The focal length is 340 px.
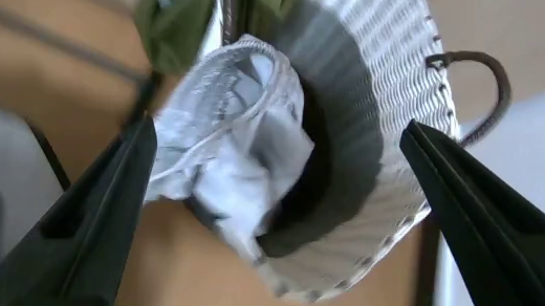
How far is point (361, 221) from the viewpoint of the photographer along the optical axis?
1.578 feet

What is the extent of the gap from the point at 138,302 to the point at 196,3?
0.573 m

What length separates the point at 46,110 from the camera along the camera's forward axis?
26.53 inches

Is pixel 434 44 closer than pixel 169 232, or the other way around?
pixel 434 44

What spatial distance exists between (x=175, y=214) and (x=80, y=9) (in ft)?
1.652

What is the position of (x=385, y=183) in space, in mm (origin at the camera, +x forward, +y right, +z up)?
(523, 168, -46)

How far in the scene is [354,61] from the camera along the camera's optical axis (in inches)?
25.65

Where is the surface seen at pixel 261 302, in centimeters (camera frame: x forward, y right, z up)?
(75.9, -2.5, -32.9)

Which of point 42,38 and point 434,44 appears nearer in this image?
point 434,44

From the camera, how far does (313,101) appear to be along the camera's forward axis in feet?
2.482

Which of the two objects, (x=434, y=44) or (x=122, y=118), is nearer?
(x=434, y=44)

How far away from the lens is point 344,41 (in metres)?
0.661

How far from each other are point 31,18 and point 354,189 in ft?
2.453

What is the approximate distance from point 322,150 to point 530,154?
1.583ft

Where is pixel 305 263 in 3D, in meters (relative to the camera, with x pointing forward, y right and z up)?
(0.422, 0.040, -0.135)

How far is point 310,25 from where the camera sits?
0.695m

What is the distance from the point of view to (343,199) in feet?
1.960

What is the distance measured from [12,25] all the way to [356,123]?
28.79 inches

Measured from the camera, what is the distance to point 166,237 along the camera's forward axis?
71.0 cm

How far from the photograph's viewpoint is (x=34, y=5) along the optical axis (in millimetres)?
701

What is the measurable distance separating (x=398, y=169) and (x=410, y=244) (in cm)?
50.7
